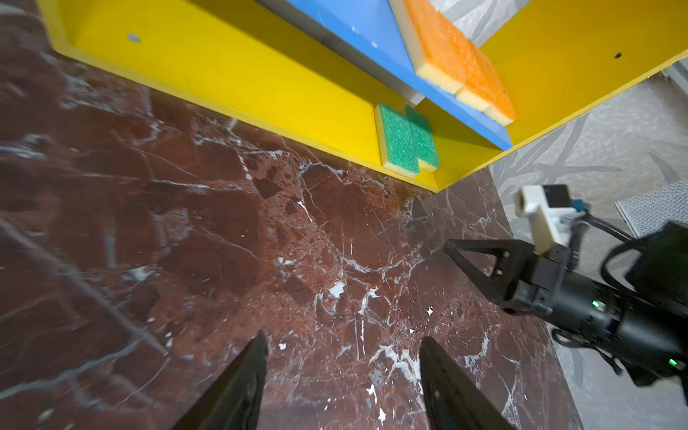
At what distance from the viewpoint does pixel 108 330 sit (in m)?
0.16

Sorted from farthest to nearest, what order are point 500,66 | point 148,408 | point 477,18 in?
point 477,18 > point 500,66 > point 148,408

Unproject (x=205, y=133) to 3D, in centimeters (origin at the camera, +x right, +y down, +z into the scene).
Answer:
(-13.9, -7.7, 24.6)

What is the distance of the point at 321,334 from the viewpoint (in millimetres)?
239

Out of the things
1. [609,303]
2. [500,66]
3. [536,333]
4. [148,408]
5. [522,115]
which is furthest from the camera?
[536,333]

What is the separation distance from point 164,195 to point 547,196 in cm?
39.4

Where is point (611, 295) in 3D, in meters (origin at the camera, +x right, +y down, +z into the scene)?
(0.256, 0.073, 0.228)

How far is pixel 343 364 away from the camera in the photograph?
0.24 metres

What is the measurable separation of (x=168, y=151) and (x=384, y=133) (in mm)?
293

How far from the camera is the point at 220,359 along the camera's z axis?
0.611 ft

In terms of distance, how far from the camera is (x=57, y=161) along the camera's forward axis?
0.568 feet

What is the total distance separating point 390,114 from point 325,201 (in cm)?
21.0

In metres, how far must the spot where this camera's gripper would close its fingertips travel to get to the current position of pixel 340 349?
0.17

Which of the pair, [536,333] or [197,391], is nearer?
[197,391]

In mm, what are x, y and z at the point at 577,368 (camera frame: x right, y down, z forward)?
(540, 332, 552)

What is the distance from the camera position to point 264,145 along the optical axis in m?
0.28

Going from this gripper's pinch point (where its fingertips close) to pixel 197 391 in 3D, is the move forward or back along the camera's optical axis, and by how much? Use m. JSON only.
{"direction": "forward", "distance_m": 0.077}

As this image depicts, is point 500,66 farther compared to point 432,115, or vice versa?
point 432,115

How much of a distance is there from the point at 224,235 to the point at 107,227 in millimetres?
79

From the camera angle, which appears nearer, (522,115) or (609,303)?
(609,303)

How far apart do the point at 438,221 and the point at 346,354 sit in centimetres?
28.7

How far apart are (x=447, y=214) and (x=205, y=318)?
42.9cm

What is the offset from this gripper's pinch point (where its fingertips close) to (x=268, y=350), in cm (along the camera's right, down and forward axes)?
(-6.3, 5.9, 11.2)

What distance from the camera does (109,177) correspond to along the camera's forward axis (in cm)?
18.7

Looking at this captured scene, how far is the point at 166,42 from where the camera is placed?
244 mm

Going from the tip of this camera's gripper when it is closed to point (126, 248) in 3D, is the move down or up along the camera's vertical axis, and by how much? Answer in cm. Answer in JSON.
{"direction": "up", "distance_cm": 2.7}

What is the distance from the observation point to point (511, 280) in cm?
25.4
